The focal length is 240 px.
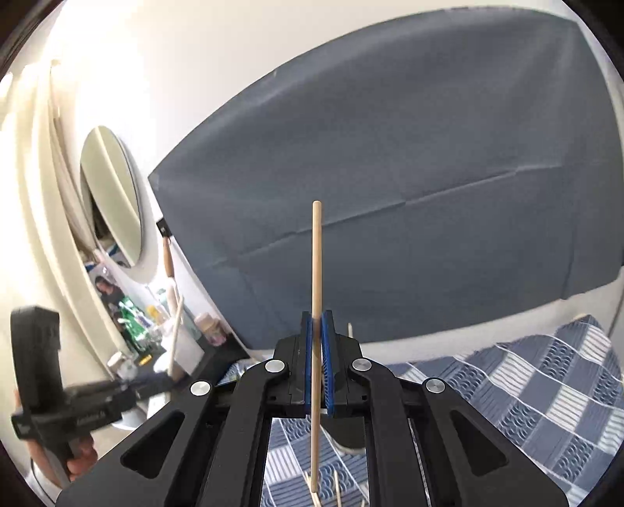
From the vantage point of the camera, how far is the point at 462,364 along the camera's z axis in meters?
0.367

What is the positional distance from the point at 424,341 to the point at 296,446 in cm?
35.3

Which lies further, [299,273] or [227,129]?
[299,273]

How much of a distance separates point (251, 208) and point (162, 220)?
0.337 m

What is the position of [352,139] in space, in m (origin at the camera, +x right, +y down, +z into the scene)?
(0.065, -0.191, 0.343)

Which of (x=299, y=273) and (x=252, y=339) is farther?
(x=252, y=339)

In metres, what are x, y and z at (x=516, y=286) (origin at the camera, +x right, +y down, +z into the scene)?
(0.409, 0.054, 0.347)

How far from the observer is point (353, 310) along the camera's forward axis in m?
0.505

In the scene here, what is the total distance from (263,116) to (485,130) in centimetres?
37.4

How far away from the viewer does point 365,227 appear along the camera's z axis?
407 mm

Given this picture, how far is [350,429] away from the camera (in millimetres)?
281

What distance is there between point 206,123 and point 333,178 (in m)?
0.297

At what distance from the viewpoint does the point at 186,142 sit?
1.457 ft

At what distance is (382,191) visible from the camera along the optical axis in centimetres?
36.8

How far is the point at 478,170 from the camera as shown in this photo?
11.48 inches

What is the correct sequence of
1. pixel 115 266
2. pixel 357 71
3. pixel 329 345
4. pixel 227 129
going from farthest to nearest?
1. pixel 115 266
2. pixel 227 129
3. pixel 357 71
4. pixel 329 345

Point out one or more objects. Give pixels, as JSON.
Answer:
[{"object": "wooden chopstick", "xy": [316, 265]}]

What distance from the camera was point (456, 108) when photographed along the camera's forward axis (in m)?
0.259
